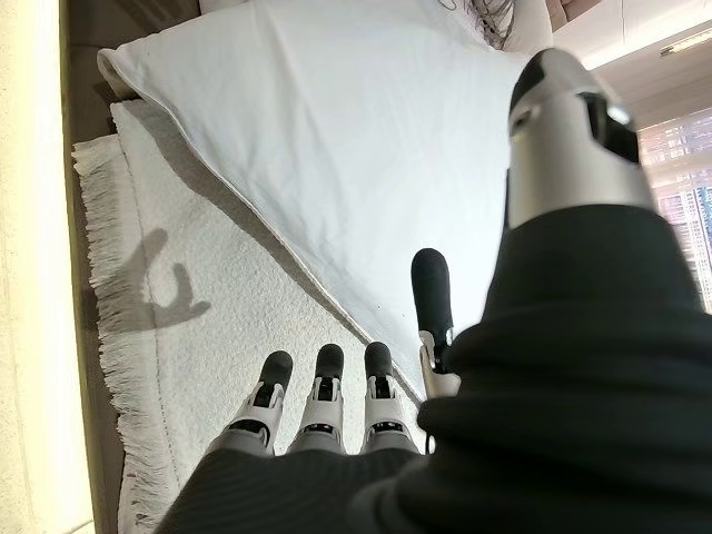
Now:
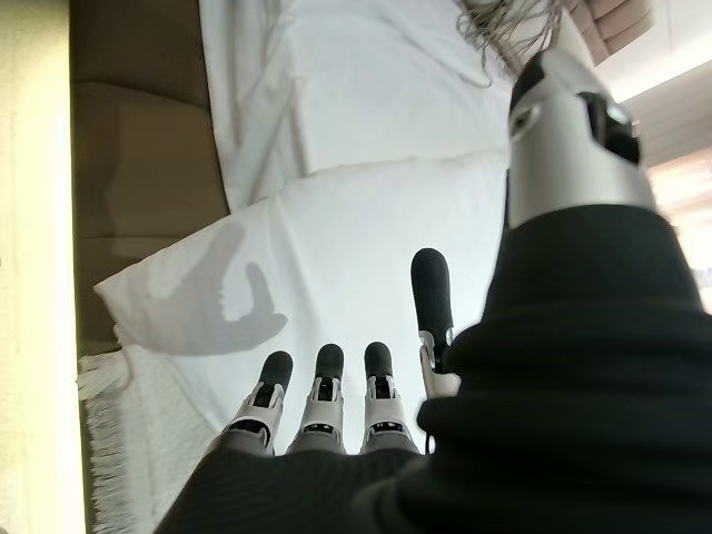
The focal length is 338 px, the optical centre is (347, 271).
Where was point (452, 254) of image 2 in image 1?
[396, 77]
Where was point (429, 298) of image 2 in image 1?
on the gripper
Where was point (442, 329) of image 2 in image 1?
on the gripper
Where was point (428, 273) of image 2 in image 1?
on the gripper
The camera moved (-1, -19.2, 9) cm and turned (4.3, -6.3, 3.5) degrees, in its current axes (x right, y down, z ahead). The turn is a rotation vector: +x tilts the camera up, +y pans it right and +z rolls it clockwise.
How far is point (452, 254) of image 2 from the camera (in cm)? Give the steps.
In image 1: (396, 77)
Lens distortion: small
Corrected for the turn = (396, 77) rotated by (-4.3, 6.3, -3.5) degrees = (421, 102)
Parallax in y = 102 - 254 = -152 px
Pixels from centre = 102 - 271 = -169 px
Depth = (focal length × move down - pixels from centre × move ahead) / parallax = (338 × (-19.2) - (-169) × 9) / (-152) = (-6489.6 - (-1521)) / (-152) = -4968.6 / (-152) = 32.7 cm
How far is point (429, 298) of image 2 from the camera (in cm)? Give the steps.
In image 1: it moves with the camera, so can't triangulate
Depth by eye ≈ 11.6 cm
